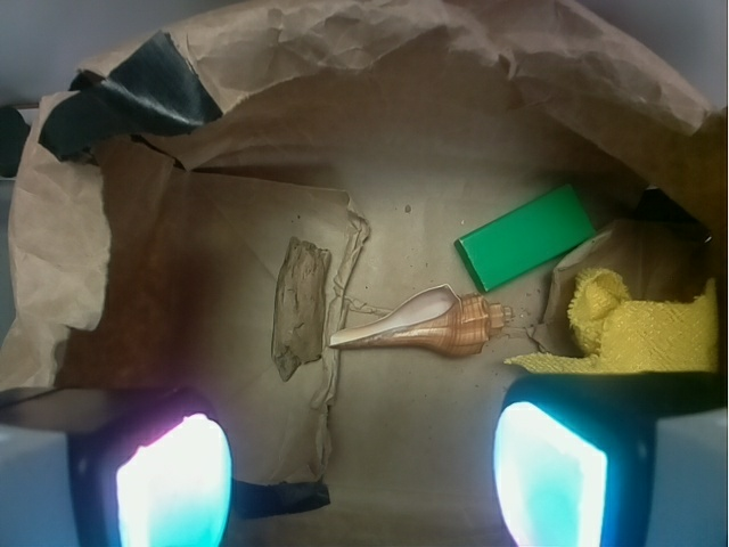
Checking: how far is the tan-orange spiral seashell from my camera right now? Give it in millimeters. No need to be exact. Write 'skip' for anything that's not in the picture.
Around 172 mm.
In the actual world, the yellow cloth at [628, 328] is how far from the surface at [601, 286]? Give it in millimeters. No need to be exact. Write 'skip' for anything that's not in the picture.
21 mm or so.
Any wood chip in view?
Yep.
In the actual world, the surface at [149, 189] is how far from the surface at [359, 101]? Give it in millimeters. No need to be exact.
approx 103 mm
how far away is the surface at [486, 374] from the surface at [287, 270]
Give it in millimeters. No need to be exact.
~113 mm
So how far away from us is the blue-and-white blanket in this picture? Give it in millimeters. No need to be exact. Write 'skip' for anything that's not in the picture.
skip
